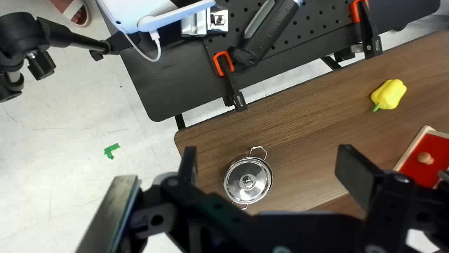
Input: In physical terms, which is narrower: the lobed yellow pepper or the lid?
Output: lobed yellow pepper
Input: Moving the lobed yellow pepper toward the lid: is that a move to the left or to the right in this view?
Output: left
Input: Image question: is the lid up or down from the lobed yellow pepper?
Output: down
